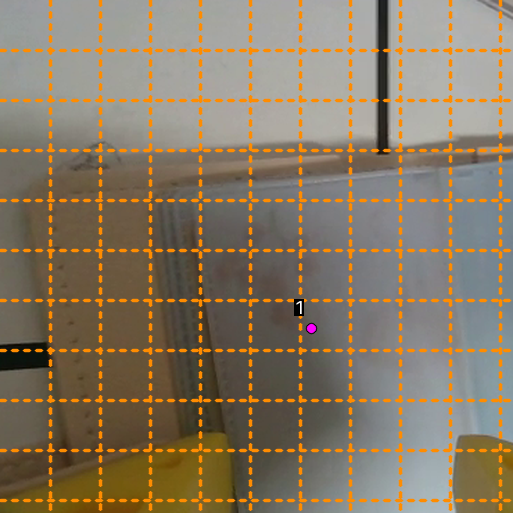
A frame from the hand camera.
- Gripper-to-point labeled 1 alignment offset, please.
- 0.6 cm left and 1.4 cm up, roughly.
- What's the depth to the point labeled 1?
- Somewhere near 10.6 cm.
